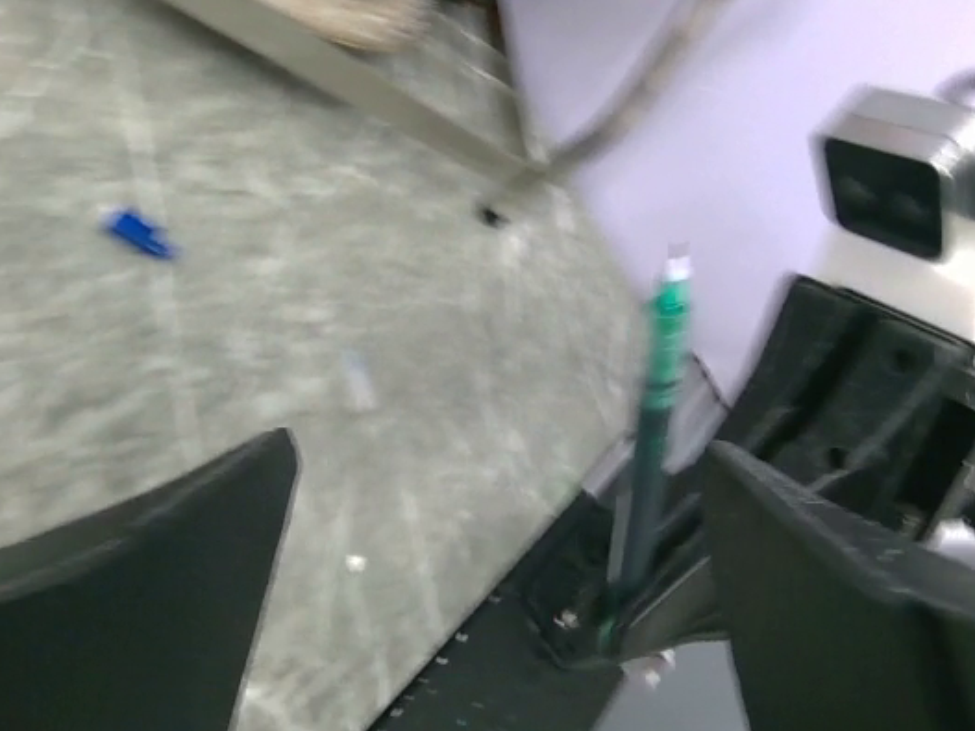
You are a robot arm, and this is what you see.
How far forward is the green pen located at [661, 402], measured from the fingertips along where the gripper points? Report lengths in mm. Answer in JSON.

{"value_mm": 17}

Sideways, where's the green pen located at [661, 402] compared to the fingertips? Report lengths in mm. Answer in JSON. Positive means right.

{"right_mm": 36}

